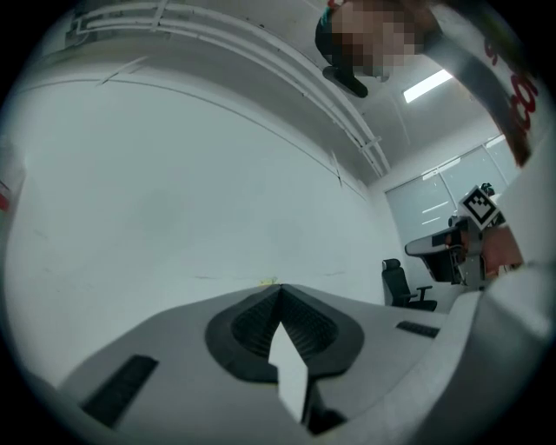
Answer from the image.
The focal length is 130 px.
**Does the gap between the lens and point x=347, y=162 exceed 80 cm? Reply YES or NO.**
YES

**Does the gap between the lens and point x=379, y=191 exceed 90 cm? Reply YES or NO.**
YES

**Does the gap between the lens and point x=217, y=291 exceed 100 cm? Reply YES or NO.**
NO

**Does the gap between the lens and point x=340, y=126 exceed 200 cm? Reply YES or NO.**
NO

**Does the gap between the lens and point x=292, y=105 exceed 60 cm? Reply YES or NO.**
YES

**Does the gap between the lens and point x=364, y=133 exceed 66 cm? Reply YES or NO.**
YES

